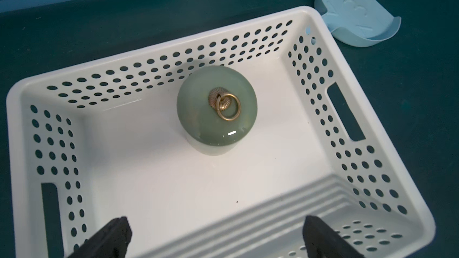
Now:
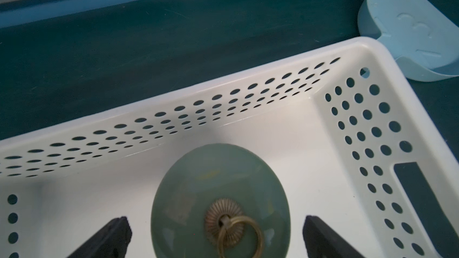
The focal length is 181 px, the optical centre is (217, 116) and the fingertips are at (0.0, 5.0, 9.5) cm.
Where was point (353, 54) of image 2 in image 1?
[299, 18]
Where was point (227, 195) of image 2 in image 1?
[220, 86]
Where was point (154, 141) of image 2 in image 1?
[168, 83]
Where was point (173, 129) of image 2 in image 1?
[182, 73]
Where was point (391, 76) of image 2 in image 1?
[321, 30]
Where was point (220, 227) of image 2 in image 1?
[217, 99]
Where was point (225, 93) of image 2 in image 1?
[218, 42]
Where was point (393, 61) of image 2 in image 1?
[323, 22]
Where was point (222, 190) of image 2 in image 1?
[217, 84]
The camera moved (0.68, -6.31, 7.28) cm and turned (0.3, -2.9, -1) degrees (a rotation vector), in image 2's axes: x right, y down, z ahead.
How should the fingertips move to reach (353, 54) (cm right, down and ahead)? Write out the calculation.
In image 1: (299, 18)
Lens distortion: small
Corrected for the turn = (299, 18) rotated by (-0.3, 2.9, 1) degrees = (312, 18)
Parallax in x = 312 - 353 = -41 px
Pixels from centre = 312 - 217 = 95 px
Depth = (focal length * move right - pixels from centre * move ahead) / parallax = (181 * 0.68 - 95 * 7.28) / (-41) = (123.08 - 691.6) / (-41) = -568.52 / (-41) = 13.9 cm
Right of the camera ≈ 10.5 cm
Down from the camera ≈ -4.5 cm
From the fingertips = (right, down, depth) - fingertips = (10.5, -4.5, 13.9) - (0.0, 5.0, 9.5) = (10.5, -9.5, 4.4) cm
Between the fingers? no
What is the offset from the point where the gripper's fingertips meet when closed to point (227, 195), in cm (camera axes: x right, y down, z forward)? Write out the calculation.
In image 1: (220, 86)
Lens distortion: small, but non-square pixels can throw off triangulation
Depth by eye ≈ 9.5 cm
Right of the camera ≈ 0.6 cm
Down from the camera ≈ 3.8 cm
From the fingertips = (right, down, depth) - fingertips = (0.6, 3.8, 9.5) - (0.0, 5.0, 9.5) = (0.6, -1.2, 0.0) cm
Between the fingers? maybe
